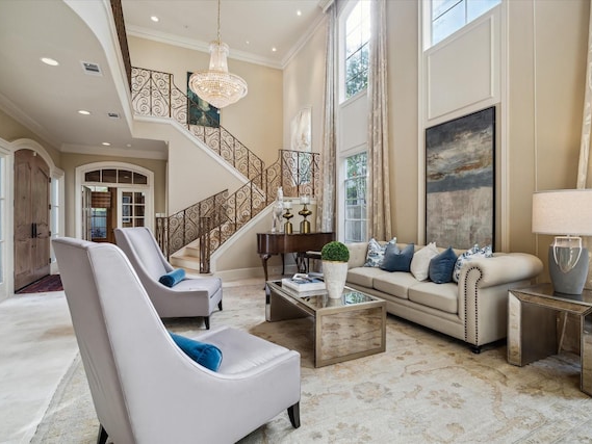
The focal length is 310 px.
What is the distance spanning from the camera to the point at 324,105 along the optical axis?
6573mm

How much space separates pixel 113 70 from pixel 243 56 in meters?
5.58

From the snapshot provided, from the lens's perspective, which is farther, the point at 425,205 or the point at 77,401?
the point at 425,205

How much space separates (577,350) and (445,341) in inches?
41.3

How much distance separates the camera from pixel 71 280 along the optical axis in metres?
1.14

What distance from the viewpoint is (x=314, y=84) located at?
729cm

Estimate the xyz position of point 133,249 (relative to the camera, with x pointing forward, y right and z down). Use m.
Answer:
(3.23, -1.65, 0.28)

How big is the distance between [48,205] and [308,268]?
210 inches

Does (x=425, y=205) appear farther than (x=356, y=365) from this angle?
Yes

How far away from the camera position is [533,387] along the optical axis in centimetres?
203

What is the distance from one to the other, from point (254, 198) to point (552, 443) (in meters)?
6.54

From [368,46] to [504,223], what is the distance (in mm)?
3877

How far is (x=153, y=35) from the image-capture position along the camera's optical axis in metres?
7.79

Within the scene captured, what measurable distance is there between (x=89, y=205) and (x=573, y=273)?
9397 millimetres

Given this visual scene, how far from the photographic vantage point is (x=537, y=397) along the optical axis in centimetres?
191

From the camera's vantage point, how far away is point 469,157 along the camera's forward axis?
3.63 metres

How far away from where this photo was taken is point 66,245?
3.58 ft

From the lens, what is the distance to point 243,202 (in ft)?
23.7

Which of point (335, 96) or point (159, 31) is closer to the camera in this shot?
point (335, 96)

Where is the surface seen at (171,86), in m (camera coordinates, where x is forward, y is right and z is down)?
(7.78, -3.08, -3.35)

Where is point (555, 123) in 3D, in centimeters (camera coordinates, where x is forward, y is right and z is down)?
(285, 245, -93)

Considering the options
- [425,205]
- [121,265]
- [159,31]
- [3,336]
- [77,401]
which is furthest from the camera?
[159,31]

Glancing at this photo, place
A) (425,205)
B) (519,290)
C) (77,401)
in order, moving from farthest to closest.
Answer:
1. (425,205)
2. (519,290)
3. (77,401)
